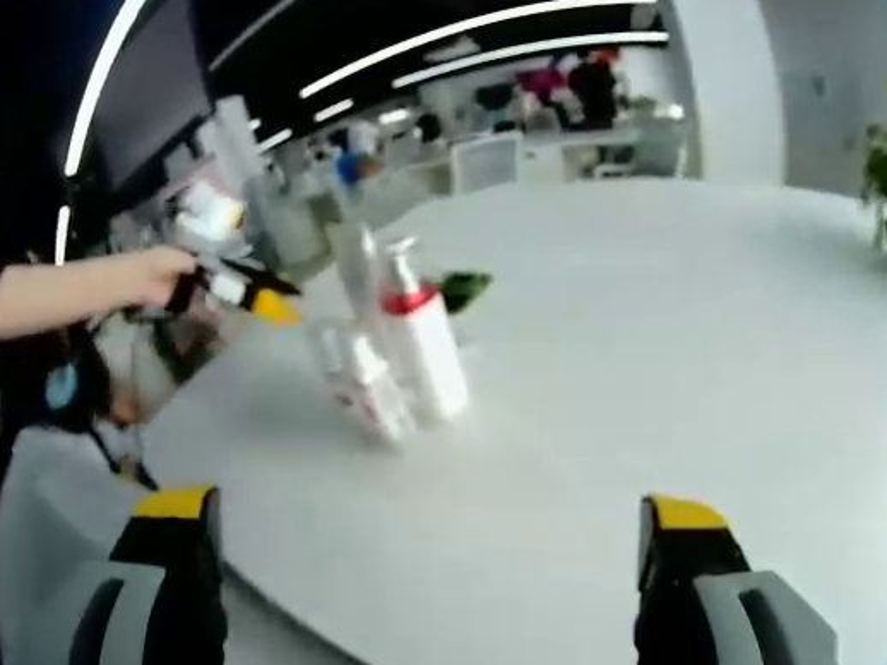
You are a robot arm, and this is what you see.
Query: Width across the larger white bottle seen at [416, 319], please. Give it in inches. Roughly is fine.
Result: 2 inches.
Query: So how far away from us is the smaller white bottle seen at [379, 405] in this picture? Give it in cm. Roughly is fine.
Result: 27 centimeters.
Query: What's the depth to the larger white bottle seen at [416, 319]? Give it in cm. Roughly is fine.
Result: 27 centimeters.
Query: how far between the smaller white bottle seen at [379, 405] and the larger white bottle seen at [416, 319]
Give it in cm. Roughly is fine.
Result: 7 centimeters.
